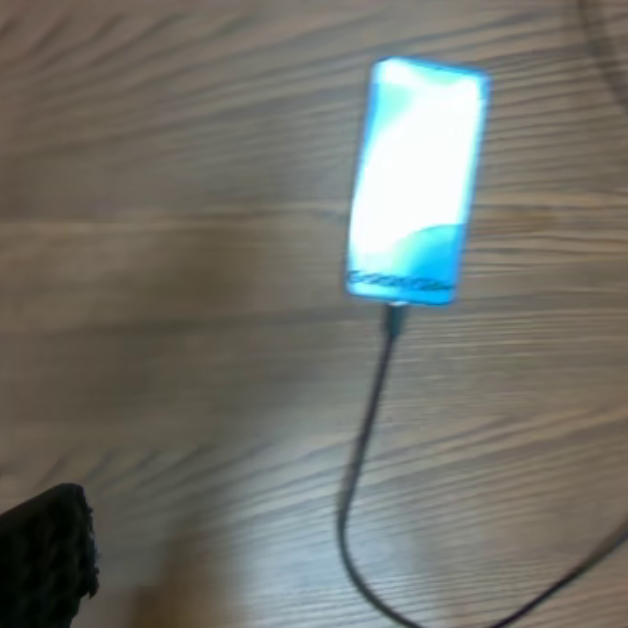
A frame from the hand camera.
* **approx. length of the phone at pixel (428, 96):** 6.3 inches.
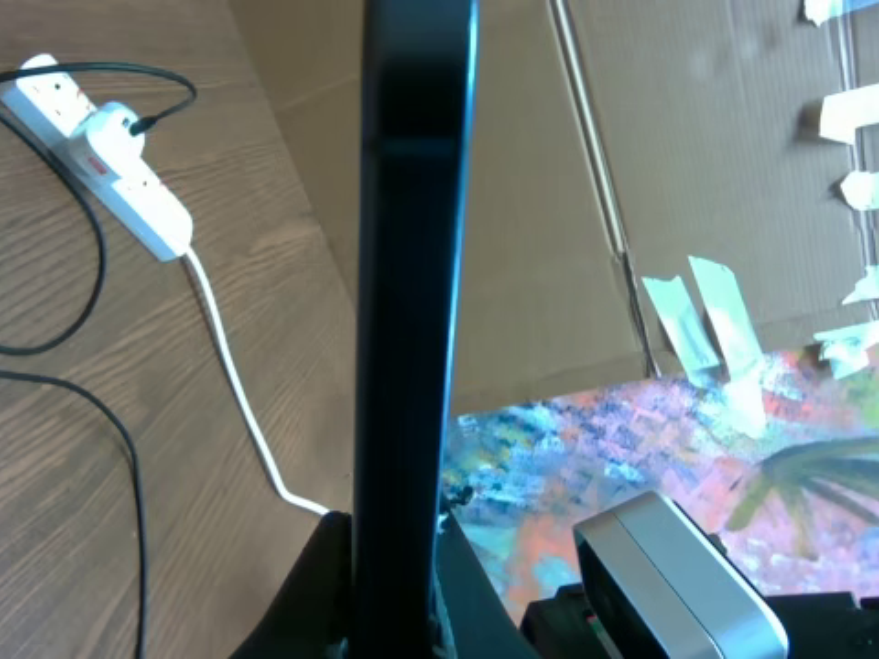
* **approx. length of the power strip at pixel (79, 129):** 7.4 inches.
